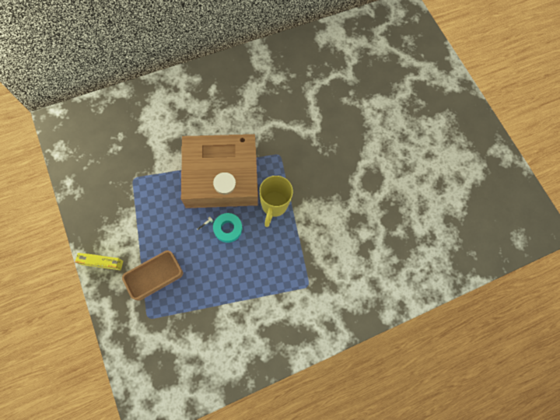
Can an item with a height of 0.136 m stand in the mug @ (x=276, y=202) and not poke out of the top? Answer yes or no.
No.
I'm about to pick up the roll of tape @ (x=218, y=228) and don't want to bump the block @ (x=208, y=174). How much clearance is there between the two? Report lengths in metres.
0.023
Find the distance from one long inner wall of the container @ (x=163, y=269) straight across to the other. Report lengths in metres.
0.059
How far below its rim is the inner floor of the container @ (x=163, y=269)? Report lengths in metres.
0.022
